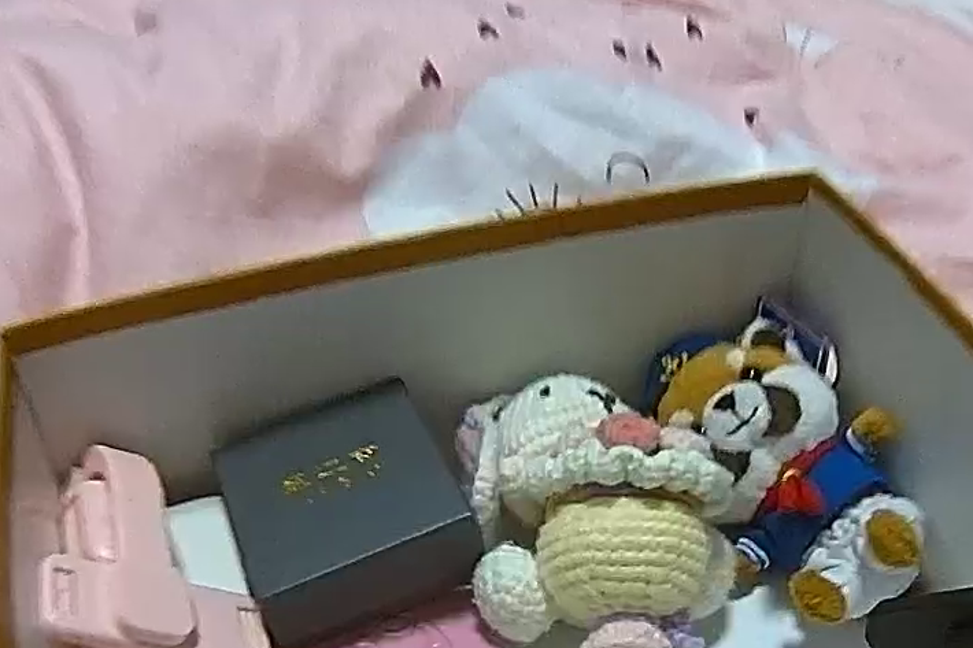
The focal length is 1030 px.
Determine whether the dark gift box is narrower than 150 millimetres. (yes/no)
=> Yes.
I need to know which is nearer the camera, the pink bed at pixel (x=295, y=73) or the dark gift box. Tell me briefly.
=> The closer one is the dark gift box.
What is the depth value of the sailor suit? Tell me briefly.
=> Depth: 357 millimetres.
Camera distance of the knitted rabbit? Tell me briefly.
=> Approximately 306 millimetres.
